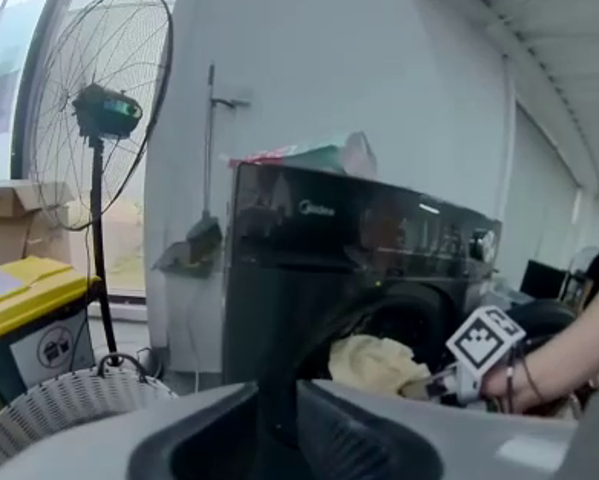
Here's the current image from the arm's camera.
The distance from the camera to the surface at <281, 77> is 95.9 cm.
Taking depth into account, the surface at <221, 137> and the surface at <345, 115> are 59.7 cm apart.
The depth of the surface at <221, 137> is 93.6 cm.
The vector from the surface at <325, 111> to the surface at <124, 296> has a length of 150.3 cm.
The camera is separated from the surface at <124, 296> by 112.0 cm.
